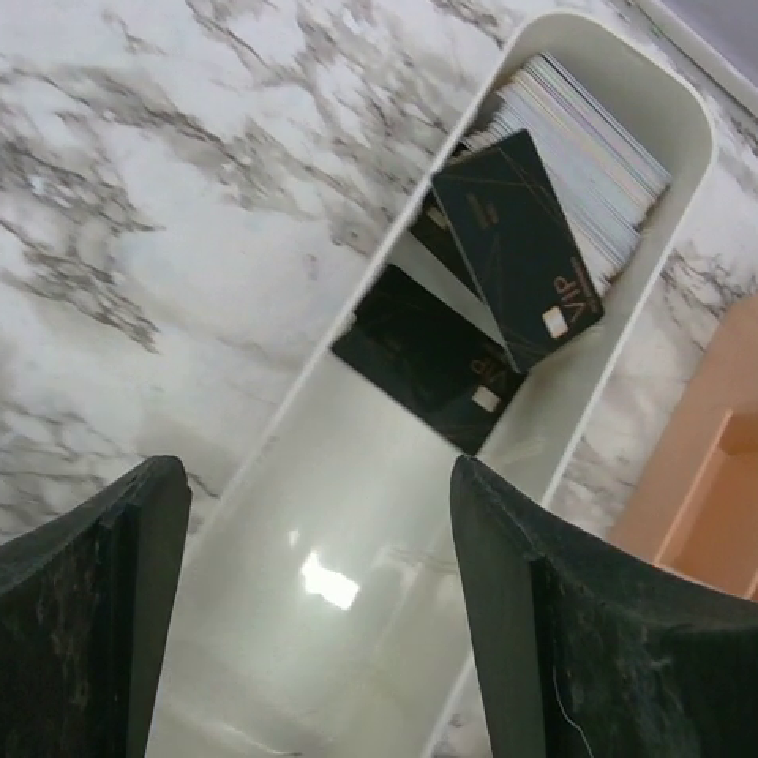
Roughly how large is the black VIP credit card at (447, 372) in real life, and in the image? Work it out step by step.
True size ≈ 8.4 cm
Opposite edges: (359, 306), (501, 412)
Apparent size = √((501 - 359)² + (412 - 306)²) = 177 px
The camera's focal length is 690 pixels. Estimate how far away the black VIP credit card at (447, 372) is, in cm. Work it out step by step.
Depth = focal length × true size / apparent size = 690 × 8.4 / 177 = 32.7 cm
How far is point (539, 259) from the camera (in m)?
0.275
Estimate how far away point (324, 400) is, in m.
0.314
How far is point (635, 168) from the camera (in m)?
0.305
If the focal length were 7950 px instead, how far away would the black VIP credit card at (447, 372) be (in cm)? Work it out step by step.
Depth = focal length × true size / apparent size = 7950 × 8.4 / 177 = 377.3 cm
